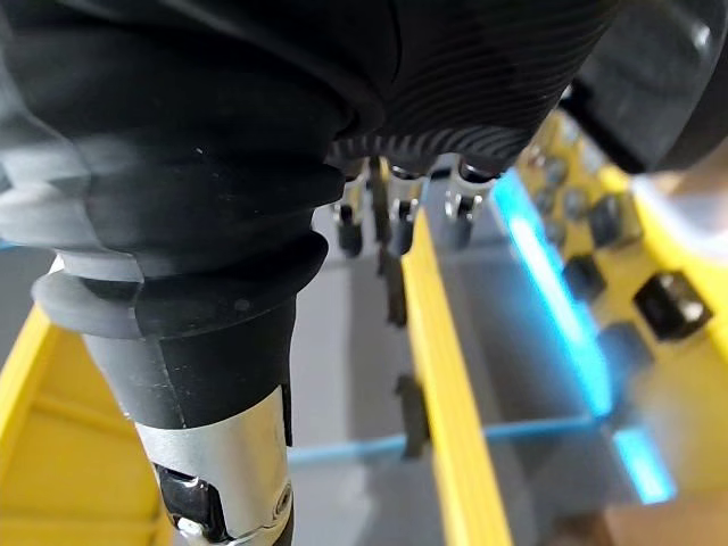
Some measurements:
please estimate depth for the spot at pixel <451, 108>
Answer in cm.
7.7 cm, roughly.

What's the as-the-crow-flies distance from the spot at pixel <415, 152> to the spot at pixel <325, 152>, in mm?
43 mm

